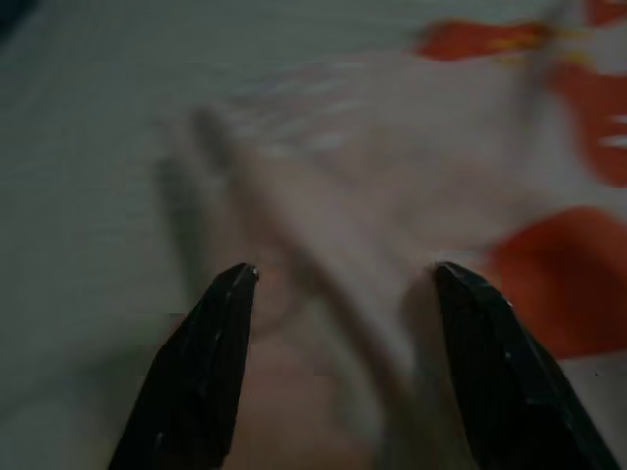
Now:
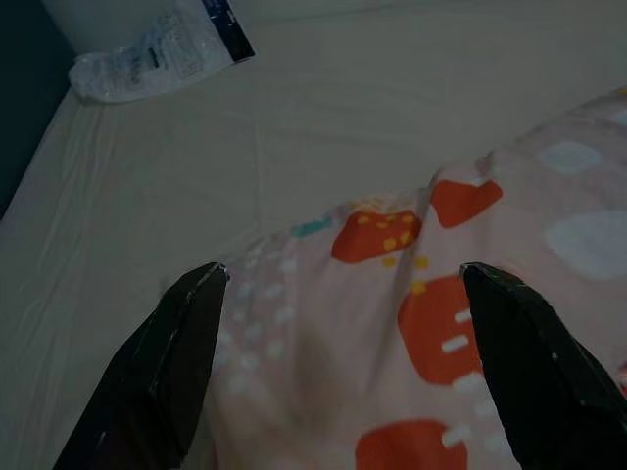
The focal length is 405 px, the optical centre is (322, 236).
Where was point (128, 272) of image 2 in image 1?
[117, 145]
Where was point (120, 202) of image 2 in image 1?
[120, 76]
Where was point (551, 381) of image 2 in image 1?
on the gripper
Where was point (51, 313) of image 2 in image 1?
[10, 179]
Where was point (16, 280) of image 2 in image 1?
out of view
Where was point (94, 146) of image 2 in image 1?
[98, 23]
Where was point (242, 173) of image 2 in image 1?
[272, 61]
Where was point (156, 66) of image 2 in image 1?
out of view
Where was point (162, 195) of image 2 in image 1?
[171, 74]
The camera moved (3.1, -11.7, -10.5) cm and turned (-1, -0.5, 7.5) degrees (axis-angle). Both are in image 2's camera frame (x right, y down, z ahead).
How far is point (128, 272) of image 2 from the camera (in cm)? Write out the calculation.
Match in image 1: (117, 145)
Lens distortion: small
With the camera's turn undone = (117, 145) rotated by (1, 0.5, -7.5) degrees = (110, 165)
Parallax in y = 165 − 272 = -107 px
Pixels from centre = 165 − 236 = -71 px
Depth = (focal length × move down − pixels from centre × move ahead) ÷ parallax = (405 × (-11.7) − (-71) × (-10.5)) ÷ (-107) = (-4738.5 − 745.5) ÷ (-107) = -5484 ÷ (-107) = 51.3 cm
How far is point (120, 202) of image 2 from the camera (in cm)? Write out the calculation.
Match in image 1: (120, 76)
Lens distortion: small
With the camera's turn undone = (120, 76) rotated by (1, 0.5, -7.5) degrees = (103, 96)
Parallax in y = 96 − 202 = -106 px
Pixels from centre = 96 − 236 = -140 px
Depth = (focal length × move down − pixels from centre × move ahead) ÷ parallax = (405 × (-11.7) − (-140) × (-10.5)) ÷ (-106) = (-4738.5 − 1470) ÷ (-106) = -6208.5 ÷ (-106) = 58.6 cm
